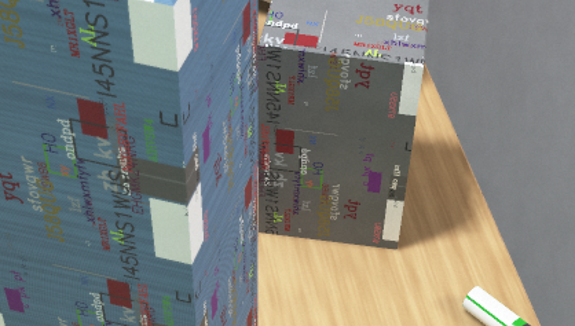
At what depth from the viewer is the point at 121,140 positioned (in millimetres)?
246

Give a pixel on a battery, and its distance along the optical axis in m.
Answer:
(506, 323), 0.515 m

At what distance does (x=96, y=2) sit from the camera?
220 mm

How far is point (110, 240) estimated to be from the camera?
10.73 inches

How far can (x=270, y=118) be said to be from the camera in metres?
0.518

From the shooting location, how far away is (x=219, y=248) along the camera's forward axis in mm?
296

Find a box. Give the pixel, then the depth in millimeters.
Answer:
(339,106), 505 millimeters
